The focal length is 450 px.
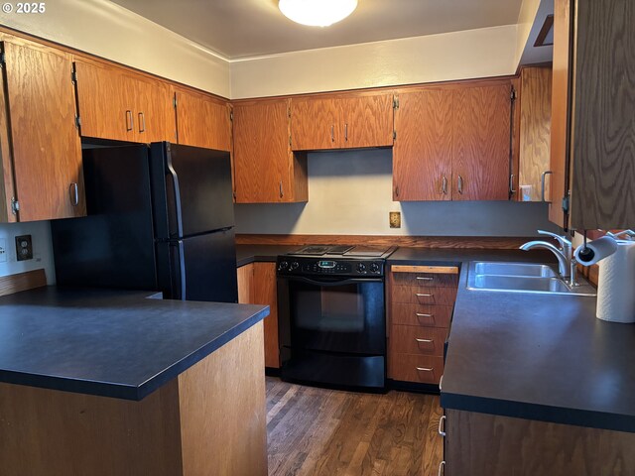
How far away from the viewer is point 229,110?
11.0 feet

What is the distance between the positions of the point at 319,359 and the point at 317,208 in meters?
1.20

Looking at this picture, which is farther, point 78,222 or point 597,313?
point 78,222

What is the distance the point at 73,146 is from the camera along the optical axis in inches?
80.2

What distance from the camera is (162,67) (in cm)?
264

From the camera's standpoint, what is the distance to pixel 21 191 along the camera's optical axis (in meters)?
1.82

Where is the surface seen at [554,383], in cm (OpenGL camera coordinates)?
(55, -34, -104)

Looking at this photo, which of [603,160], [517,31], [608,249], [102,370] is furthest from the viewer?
[517,31]

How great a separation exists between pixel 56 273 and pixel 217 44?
5.82 ft

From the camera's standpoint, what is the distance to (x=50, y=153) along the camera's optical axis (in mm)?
1921

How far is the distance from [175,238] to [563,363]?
1632 mm

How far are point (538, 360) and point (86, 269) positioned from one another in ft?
6.54

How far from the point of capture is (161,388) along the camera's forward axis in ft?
4.23

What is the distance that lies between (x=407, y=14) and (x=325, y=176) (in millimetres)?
1333

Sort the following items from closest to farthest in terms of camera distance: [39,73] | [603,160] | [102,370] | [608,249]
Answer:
[603,160], [102,370], [608,249], [39,73]

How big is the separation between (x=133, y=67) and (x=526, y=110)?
7.40ft

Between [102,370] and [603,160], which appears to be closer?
[603,160]

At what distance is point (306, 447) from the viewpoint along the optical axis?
7.52ft

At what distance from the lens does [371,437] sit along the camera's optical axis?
7.78 ft

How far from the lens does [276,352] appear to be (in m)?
3.13

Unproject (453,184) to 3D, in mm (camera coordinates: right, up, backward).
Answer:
(894, 348, -2924)

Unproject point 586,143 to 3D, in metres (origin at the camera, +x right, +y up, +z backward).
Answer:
(0.59, 0.21, -0.98)

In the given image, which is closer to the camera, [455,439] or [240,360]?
[455,439]
